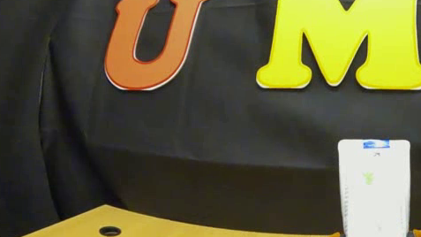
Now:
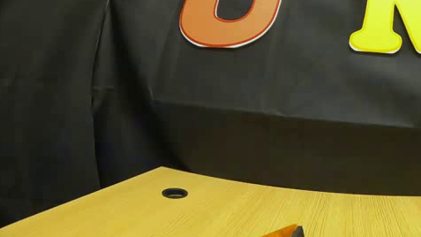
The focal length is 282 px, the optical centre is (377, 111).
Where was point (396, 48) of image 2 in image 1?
[306, 81]
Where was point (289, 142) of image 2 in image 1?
[206, 185]
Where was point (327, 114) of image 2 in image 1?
[237, 156]
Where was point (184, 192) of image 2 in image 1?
[118, 230]
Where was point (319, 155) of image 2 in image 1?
[236, 197]
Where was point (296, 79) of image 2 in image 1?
[206, 120]
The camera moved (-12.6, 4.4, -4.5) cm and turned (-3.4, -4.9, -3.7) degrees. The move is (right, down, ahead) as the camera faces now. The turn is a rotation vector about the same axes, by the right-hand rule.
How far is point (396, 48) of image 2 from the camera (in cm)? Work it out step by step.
In image 1: (306, 81)
Lens distortion: too large to triangulate
Depth ≈ 57.3 cm
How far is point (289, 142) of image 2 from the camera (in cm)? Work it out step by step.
In image 1: (206, 185)
Lens distortion: too large to triangulate
Depth ≈ 54.5 cm
